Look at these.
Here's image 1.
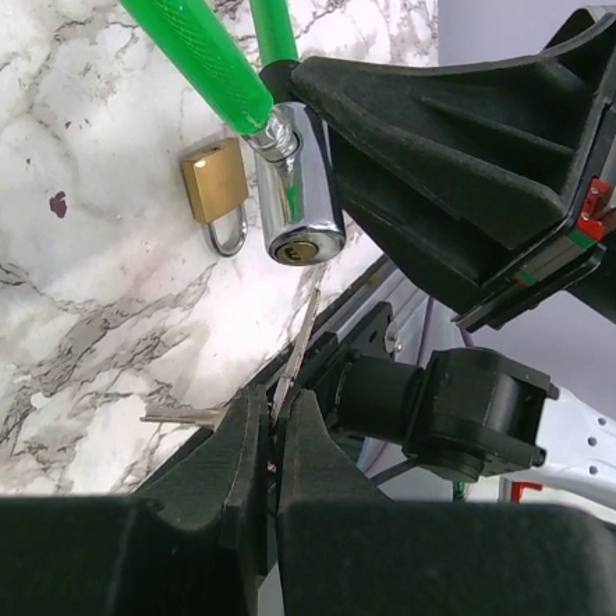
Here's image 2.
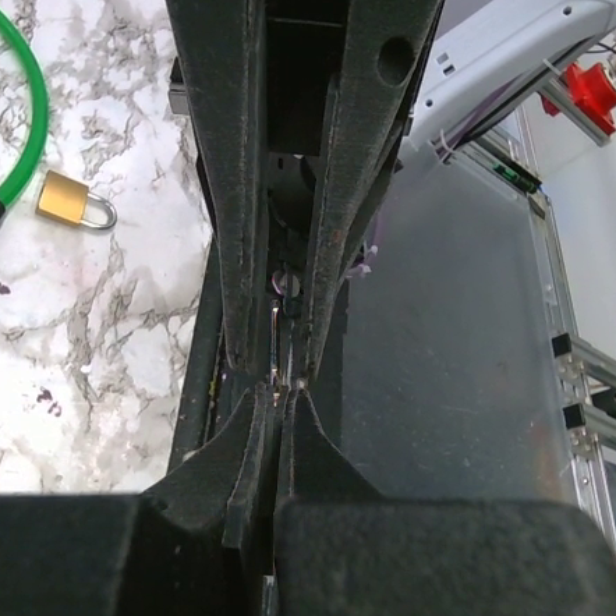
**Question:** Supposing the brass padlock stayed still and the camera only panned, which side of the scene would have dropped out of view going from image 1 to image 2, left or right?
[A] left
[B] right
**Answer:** [A]

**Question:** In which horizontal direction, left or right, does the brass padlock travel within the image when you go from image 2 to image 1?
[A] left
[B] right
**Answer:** [B]

